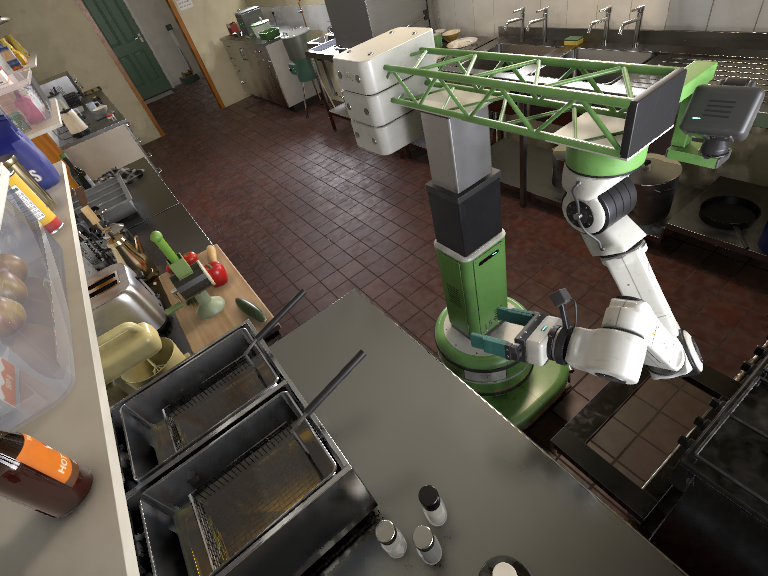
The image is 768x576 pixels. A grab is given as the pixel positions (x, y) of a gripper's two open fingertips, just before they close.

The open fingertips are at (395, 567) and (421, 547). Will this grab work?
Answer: No

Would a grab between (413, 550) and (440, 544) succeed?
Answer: Yes

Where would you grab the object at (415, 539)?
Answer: [[412, 552], [438, 532]]

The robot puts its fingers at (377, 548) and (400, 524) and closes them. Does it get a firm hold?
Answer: Yes

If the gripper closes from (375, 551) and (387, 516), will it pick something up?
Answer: Yes

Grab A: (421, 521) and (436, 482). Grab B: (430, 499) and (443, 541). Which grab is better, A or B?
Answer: A

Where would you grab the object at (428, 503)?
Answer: [[417, 508], [444, 494]]

